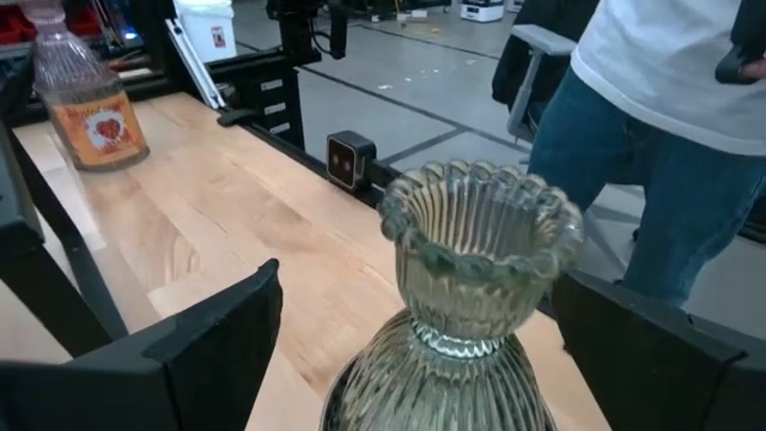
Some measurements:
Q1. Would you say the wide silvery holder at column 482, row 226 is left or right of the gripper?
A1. Right

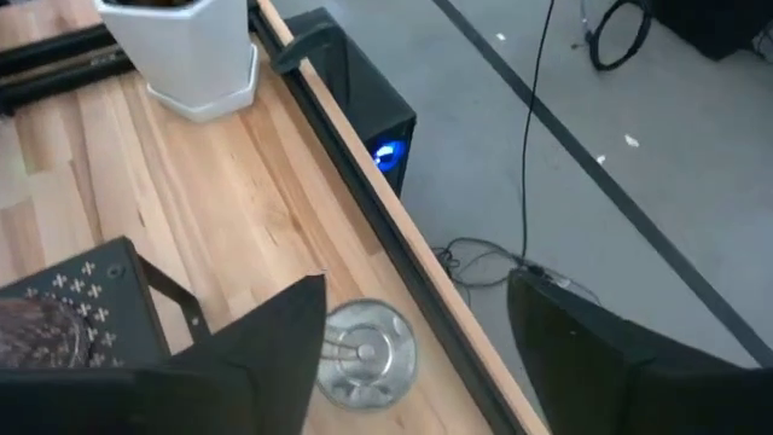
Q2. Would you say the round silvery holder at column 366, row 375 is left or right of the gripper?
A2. Left

